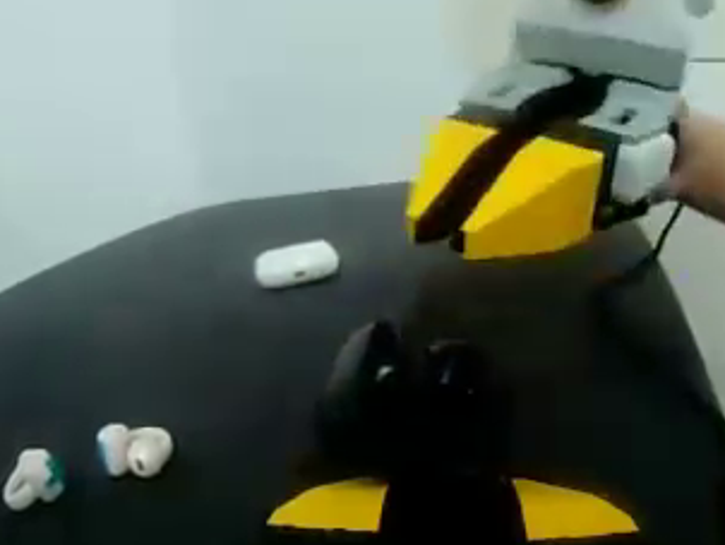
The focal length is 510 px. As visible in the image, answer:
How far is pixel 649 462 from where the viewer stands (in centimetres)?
12.2

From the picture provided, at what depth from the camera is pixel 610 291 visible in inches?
9.43

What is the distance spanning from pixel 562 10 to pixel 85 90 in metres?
0.702

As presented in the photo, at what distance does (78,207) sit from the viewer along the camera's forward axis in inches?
25.80

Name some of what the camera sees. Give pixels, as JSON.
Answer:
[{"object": "dark charging case", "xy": [392, 382]}]

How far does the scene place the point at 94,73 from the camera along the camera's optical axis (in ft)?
2.150

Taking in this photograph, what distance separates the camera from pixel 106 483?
0.519 feet

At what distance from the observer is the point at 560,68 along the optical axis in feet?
0.639

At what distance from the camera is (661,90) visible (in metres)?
0.171

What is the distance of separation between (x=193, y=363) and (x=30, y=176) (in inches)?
20.52

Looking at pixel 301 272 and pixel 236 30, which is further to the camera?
pixel 236 30

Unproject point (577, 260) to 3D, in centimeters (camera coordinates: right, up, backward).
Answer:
(13.1, 0.7, -29.3)

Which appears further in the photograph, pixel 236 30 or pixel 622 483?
pixel 236 30

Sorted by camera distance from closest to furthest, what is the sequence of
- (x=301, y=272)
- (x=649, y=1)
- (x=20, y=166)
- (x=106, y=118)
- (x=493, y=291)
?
(x=649, y=1)
(x=493, y=291)
(x=301, y=272)
(x=20, y=166)
(x=106, y=118)

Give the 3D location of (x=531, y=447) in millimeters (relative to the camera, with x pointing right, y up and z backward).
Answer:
(50, -55, -144)

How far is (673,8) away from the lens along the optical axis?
0.153 m

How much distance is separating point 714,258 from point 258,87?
742 mm

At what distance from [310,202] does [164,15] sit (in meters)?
0.455
